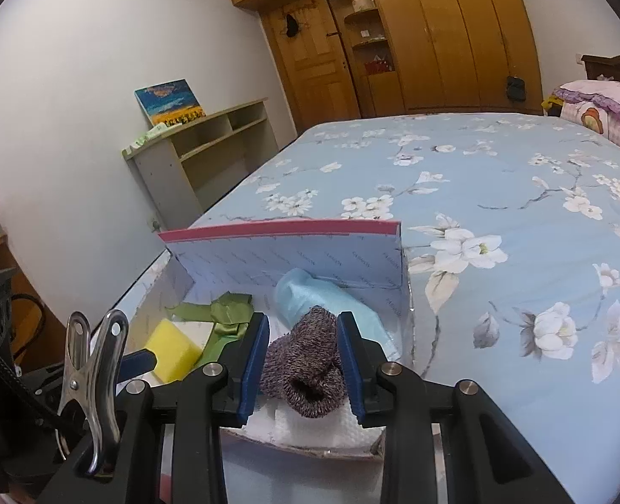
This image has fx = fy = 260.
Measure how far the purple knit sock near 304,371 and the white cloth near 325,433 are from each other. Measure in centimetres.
roughly 5.7 cm
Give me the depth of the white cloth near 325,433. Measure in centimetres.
The depth is 15.0 cm.
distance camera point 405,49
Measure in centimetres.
Point 405,49 sits about 184.5 cm away.
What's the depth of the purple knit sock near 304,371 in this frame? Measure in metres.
Estimated at 0.143 m.
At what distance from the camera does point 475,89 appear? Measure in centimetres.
About 182.4 cm.
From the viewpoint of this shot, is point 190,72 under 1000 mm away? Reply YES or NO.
NO
